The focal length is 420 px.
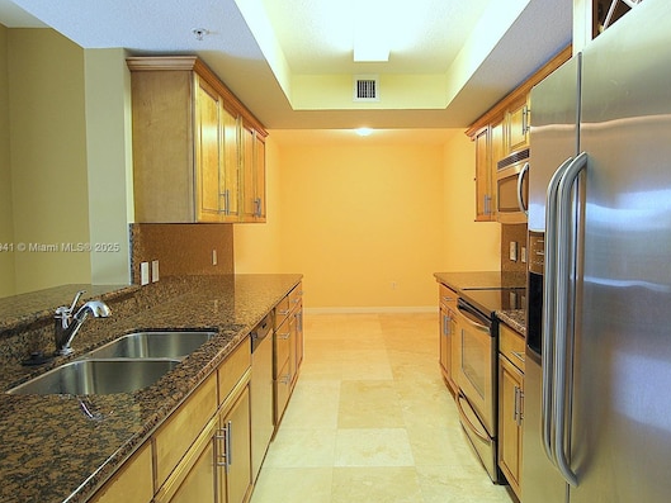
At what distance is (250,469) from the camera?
2003 millimetres

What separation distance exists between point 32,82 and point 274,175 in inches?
124

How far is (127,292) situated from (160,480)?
4.66 ft

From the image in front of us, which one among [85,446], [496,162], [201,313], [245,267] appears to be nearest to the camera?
[85,446]

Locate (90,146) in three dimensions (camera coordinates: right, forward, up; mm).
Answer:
(-1308, 2348, 566)

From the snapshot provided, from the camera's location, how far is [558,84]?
107cm

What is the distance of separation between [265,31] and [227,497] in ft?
7.49

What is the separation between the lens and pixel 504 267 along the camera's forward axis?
365 centimetres

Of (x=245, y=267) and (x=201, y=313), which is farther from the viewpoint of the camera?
(x=245, y=267)

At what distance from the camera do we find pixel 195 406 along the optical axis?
1.35 m

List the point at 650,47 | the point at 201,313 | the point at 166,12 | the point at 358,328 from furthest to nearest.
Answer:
the point at 358,328 → the point at 201,313 → the point at 166,12 → the point at 650,47

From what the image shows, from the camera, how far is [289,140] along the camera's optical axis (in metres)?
6.06

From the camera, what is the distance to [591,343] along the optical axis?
2.89ft

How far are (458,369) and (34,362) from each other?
2351 mm

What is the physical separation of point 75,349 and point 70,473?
1.00 meters

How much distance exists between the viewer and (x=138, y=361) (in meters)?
1.63

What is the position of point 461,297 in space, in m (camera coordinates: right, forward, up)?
(0.83, 2.71, -0.30)

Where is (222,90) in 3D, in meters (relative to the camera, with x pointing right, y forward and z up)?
(-0.74, 2.83, 1.07)

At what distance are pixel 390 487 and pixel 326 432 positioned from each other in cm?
71

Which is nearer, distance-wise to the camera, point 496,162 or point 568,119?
point 568,119

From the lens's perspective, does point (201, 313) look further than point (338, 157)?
No

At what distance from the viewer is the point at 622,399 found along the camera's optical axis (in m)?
0.79

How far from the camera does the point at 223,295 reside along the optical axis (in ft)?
9.21
